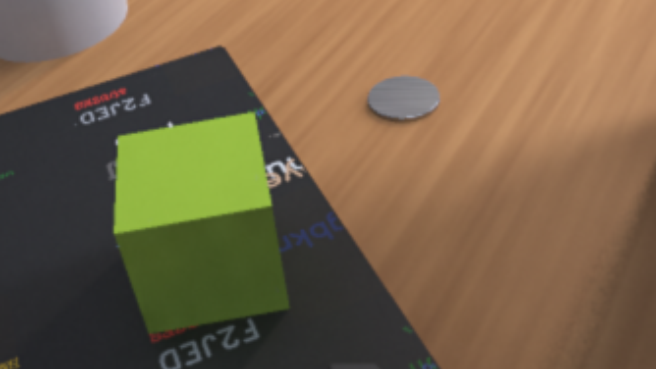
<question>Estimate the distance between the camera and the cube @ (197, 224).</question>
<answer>Roughly 6.3 inches.</answer>
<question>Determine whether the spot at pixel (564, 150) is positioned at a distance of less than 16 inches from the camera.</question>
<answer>Yes</answer>
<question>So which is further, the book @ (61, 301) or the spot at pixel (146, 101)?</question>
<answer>The spot at pixel (146, 101) is farther.</answer>
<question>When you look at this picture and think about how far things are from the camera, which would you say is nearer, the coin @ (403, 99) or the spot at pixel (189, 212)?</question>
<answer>Looks like the spot at pixel (189, 212).</answer>
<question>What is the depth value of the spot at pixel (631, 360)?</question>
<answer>Roughly 7.2 inches.</answer>
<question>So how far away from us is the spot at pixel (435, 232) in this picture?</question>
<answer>Roughly 8.4 inches from the viewpoint.</answer>
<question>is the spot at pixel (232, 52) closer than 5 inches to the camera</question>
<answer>No</answer>
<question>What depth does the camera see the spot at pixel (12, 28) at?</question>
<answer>Maybe 11.1 inches.</answer>
